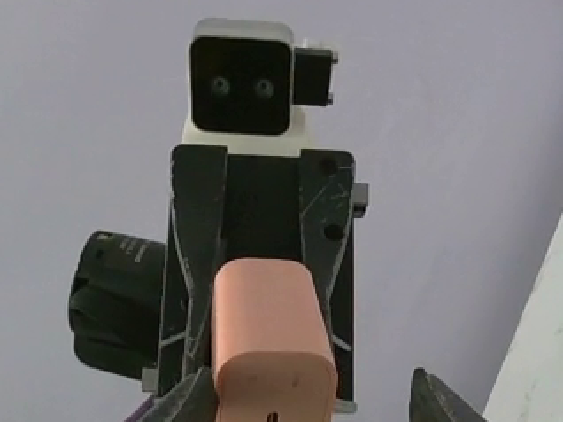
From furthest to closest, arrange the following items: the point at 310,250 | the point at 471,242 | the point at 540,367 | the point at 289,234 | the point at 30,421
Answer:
the point at 471,242, the point at 30,421, the point at 540,367, the point at 289,234, the point at 310,250

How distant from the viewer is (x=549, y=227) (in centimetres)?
83.7

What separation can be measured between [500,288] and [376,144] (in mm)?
230

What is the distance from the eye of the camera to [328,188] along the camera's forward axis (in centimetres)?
26.3

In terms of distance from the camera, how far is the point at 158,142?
0.803 m

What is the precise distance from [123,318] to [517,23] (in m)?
0.690

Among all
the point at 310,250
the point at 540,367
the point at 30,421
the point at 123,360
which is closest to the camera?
the point at 310,250

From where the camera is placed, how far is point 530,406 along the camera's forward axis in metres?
0.656

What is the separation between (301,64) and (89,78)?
563 millimetres

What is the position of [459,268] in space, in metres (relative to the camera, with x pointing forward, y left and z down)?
(0.823, -0.215, 0.070)

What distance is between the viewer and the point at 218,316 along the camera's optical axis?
0.166 metres

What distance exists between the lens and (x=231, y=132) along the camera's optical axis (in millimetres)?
304

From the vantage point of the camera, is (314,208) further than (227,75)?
No

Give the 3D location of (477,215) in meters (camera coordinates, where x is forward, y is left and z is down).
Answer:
(0.831, -0.237, 0.006)

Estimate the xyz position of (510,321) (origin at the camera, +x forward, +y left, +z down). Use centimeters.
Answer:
(82.2, -28.1, 13.5)

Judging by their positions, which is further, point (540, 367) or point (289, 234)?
point (540, 367)

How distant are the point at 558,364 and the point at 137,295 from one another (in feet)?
1.526

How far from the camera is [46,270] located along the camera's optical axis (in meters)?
0.781

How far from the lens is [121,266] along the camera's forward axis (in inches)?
13.30

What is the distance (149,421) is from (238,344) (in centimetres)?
3.9

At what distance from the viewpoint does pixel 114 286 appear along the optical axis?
13.25 inches

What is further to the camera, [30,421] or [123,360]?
[30,421]

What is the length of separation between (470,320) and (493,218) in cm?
12.6
